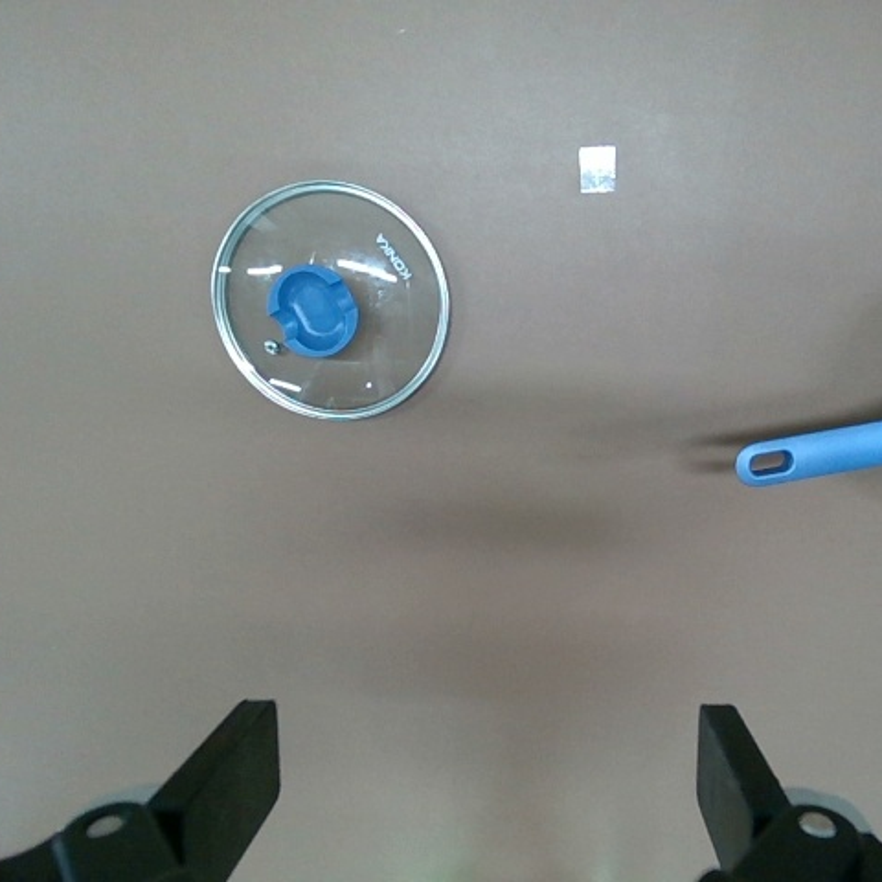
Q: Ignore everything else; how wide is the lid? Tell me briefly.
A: Side to side, the width of the lid is about 16.9 centimeters.
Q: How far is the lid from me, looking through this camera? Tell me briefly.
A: Along the camera's viewing axis, the lid is 46.6 centimeters out.
